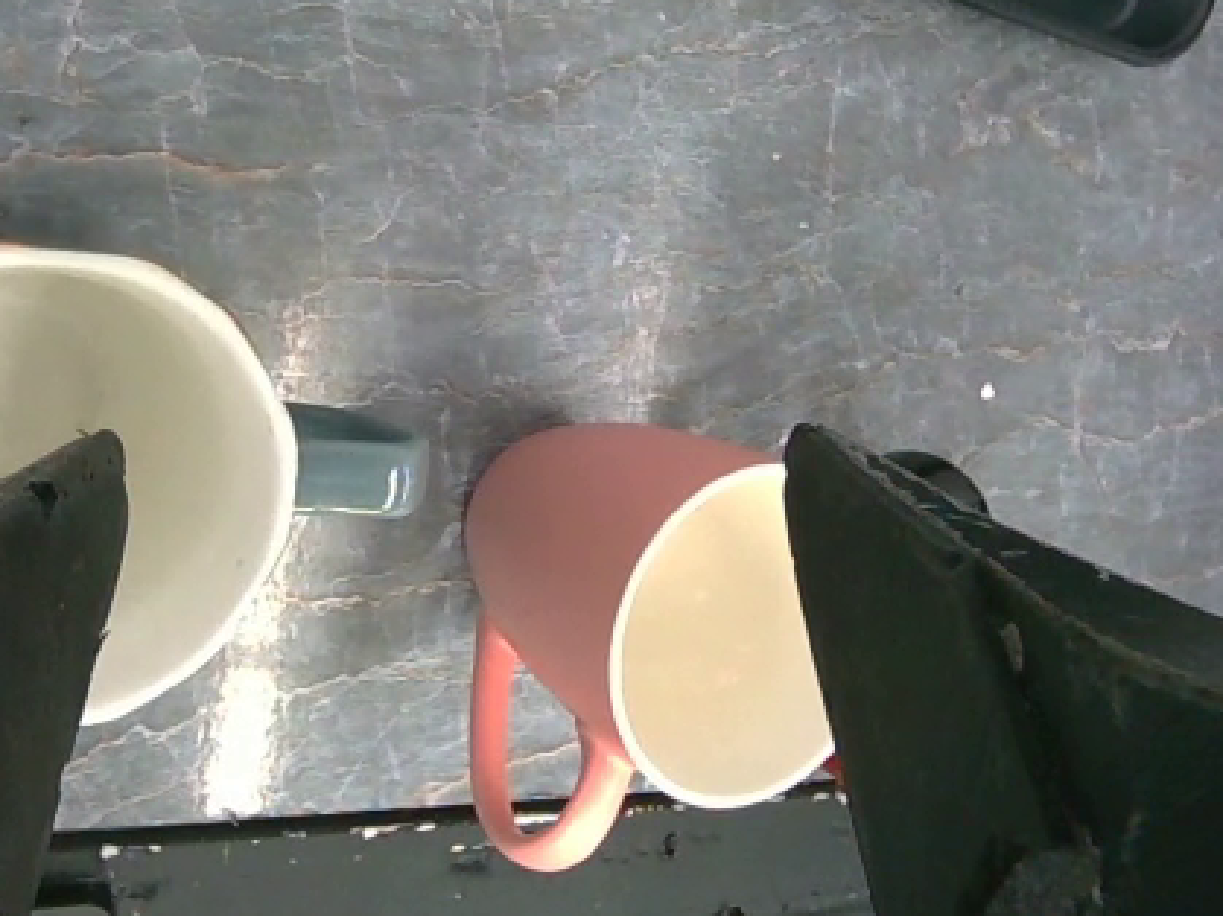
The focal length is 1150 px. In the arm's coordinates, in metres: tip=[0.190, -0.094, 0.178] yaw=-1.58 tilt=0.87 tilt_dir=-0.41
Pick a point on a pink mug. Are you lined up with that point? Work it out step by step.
Pink mug: pixel (629, 544)
Going straight down, the gripper lands at: (185, 342)
Offset right in the picture ~ 0.078 m
Offset up in the picture ~ -0.040 m
Picture right, in the arm's axes = (cos(yaw), sin(yaw)) = (cos(-1.58), sin(-1.58)) = (-0.009, -1.000)
Picture up, in the arm's axes = (-sin(yaw), cos(yaw)) = (1.000, -0.009)
Move = offset right * picture right + offset up * picture up = 0.078 * (-0.009, -1.000) + (-0.040) * (1.000, -0.009) = (-0.041, -0.078) m
New position = tip + move = (0.190, -0.094) + (-0.041, -0.078) = (0.149, -0.172) m
Length of the move = sqrt((-0.041)**2 + (-0.078)**2) = 0.088 m
Lined up (within 0.02 m)? 0.088 >= 0.02, so no
